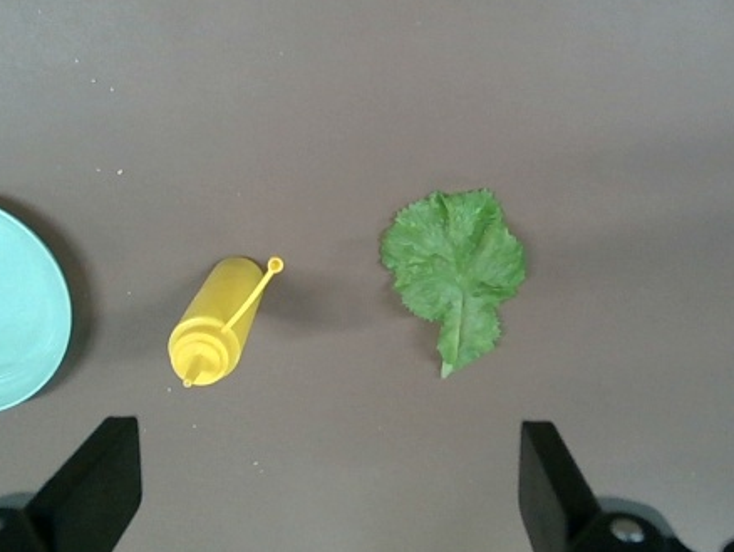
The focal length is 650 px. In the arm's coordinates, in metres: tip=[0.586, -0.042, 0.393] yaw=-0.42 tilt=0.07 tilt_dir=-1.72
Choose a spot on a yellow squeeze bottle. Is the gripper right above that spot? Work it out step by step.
Yellow squeeze bottle: at (205, 346)
Where the gripper would land: (353, 184)
Offset right in the image ≈ -0.096 m
Offset up in the image ≈ -0.080 m
Image right, in the arm's axes = (cos(yaw), sin(yaw)) = (cos(-0.42), sin(-0.42)) = (0.913, -0.408)
Image up, in the arm's axes = (-sin(yaw), cos(yaw)) = (0.408, 0.913)
Move = offset right × image right + offset up × image up = -0.096 × (0.913, -0.408) + (-0.080) × (0.408, 0.913) = (-0.120, -0.034) m
New position = tip + move = (0.586, -0.042) + (-0.120, -0.034) = (0.466, -0.076) m
Length of the move = √((-0.120)² + (-0.034)²) = 0.125 m
Lined up (within 0.02 m)? 0.125 ≥ 0.02, so no
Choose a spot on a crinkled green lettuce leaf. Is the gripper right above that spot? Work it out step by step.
Crinkled green lettuce leaf: at (451, 254)
Where the gripper would land: (353, 184)
Offset right in the image ≈ 0.083 m
Offset up in the image ≈ -0.061 m
Image right, in the arm's axes = (cos(yaw), sin(yaw)) = (cos(-0.42), sin(-0.42)) = (0.913, -0.408)
Image up, in the arm's axes = (-sin(yaw), cos(yaw)) = (0.408, 0.913)
Move = offset right × image right + offset up × image up = 0.083 × (0.913, -0.408) + (-0.061) × (0.408, 0.913) = (0.051, -0.090) m
New position = tip + move = (0.586, -0.042) + (0.051, -0.090) = (0.637, -0.132) m
Length of the move = √(0.051² + (-0.090)²) = 0.103 m
Lined up (within 0.02 m)? 0.103 ≥ 0.02, so no
